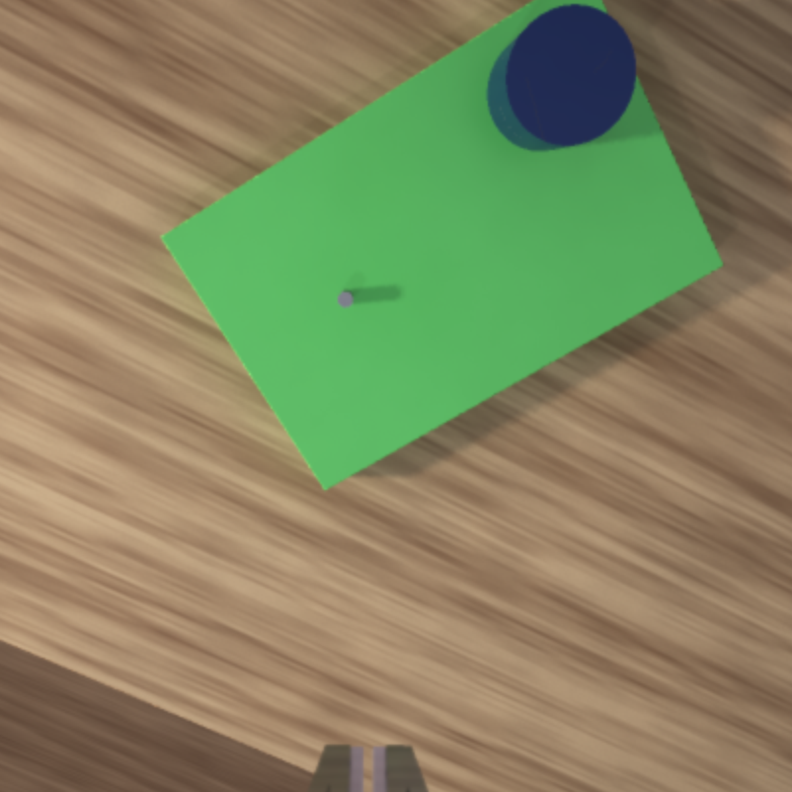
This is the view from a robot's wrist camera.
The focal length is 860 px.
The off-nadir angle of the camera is 14 deg.
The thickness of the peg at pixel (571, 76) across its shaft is 37 mm.
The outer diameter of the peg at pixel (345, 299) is 5 mm.
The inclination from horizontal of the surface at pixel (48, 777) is 90 deg.
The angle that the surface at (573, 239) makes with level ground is 0 deg.
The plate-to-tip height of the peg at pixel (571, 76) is 41 mm.
